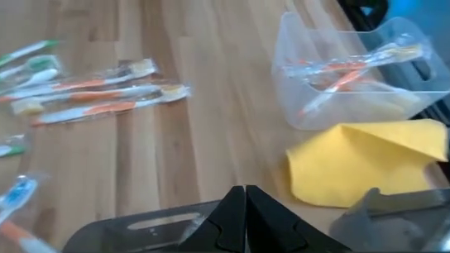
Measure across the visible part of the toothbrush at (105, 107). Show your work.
True span: about 18.9 cm
Edge pixels: (31, 123), (187, 91)
Span in pixels = sqrt((187 - 31)^2 + (123 - 91)^2) = 159 px
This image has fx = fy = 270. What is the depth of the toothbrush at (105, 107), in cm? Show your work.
Depth = focal length * true span / span in pixels = 270 * 18.9 / 159 = 32.1 cm
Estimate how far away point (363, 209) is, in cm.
22.0
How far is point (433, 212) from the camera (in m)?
0.314
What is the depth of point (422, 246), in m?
0.290
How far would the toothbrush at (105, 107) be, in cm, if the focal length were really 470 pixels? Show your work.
Depth = focal length * true span / span in pixels = 470 * 18.9 / 159 = 55.9 cm
